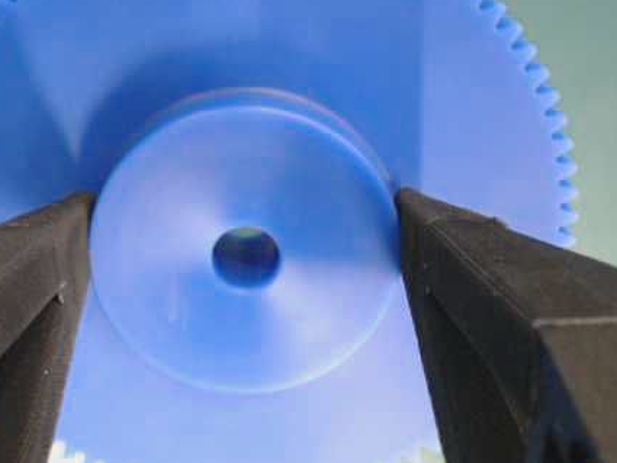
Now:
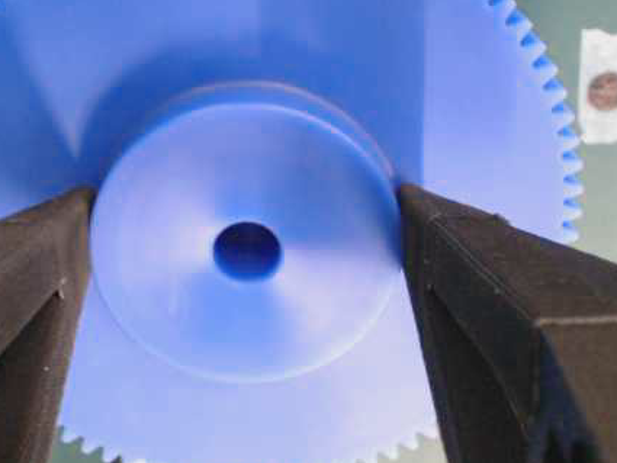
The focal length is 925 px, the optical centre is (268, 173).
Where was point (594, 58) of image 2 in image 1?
hidden
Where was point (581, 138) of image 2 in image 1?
hidden
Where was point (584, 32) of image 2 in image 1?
hidden
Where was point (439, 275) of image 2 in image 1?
on the gripper
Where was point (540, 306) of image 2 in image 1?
on the gripper
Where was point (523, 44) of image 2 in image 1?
moved
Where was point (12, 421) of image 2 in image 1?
on the gripper
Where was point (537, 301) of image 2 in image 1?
on the gripper
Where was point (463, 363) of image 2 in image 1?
on the gripper
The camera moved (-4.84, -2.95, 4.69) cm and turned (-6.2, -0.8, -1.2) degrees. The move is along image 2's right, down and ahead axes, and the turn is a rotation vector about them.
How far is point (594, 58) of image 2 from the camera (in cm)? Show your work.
Match in image 1: hidden, so can't triangulate
Depth by eye ≈ 26.1 cm
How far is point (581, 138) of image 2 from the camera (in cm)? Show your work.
Match in image 1: hidden, so can't triangulate
Depth by eye ≈ 27.0 cm
